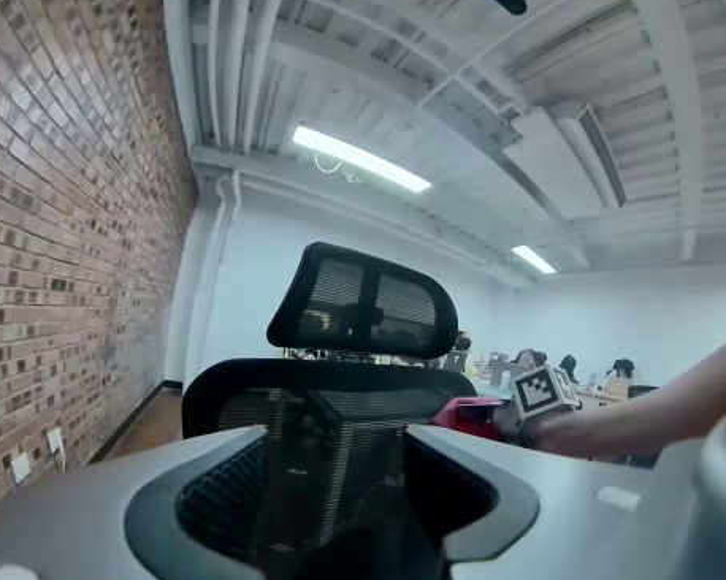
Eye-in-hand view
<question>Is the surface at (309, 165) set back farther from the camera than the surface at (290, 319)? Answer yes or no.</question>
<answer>yes</answer>
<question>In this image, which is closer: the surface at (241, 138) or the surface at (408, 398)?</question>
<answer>Should be the surface at (408, 398).</answer>
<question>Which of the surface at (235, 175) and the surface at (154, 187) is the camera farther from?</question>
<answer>The surface at (235, 175) sits farther back.</answer>
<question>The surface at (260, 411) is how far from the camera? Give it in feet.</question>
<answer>0.8 ft.</answer>
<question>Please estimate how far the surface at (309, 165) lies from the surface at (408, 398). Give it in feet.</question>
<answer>8.8 ft or so.</answer>
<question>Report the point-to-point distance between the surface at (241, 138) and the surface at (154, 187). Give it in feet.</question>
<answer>About 3.2 ft.</answer>
